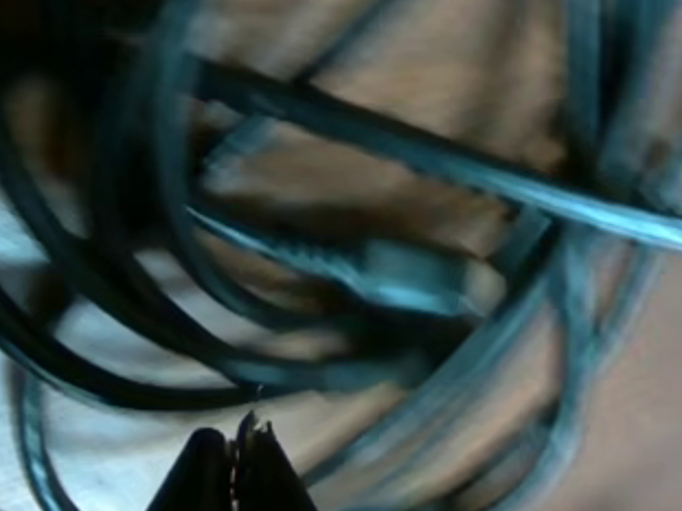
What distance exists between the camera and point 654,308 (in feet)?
0.656

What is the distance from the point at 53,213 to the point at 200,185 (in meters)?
0.021

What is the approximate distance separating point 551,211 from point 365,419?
62 millimetres

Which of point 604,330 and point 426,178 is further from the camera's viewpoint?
point 604,330

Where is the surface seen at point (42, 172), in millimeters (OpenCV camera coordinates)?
(-39, -11, 88)

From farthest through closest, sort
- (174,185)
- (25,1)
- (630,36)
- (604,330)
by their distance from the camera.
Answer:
(604,330) > (630,36) > (174,185) > (25,1)

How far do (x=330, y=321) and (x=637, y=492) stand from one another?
21.7 centimetres

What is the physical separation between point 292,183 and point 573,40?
0.052 metres

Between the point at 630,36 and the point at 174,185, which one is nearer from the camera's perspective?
the point at 174,185

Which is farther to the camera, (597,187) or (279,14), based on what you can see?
(597,187)

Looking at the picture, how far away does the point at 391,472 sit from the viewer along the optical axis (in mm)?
191

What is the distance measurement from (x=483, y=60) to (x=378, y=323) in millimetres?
53

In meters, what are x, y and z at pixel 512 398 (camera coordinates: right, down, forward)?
(0.043, 0.036, 0.193)

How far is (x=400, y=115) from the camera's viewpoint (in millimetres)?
114

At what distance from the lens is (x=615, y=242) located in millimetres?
166

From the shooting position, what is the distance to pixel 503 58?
0.382ft

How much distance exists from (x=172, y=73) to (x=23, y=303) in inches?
1.63

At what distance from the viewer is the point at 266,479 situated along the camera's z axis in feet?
0.254

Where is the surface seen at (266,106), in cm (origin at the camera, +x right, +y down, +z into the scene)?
(-1.0, -2.0, 9.6)

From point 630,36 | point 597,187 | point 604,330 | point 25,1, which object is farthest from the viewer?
point 604,330

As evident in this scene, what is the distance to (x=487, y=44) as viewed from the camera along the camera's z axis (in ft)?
0.372

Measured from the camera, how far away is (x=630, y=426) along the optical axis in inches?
9.84

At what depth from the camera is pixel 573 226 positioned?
0.151m
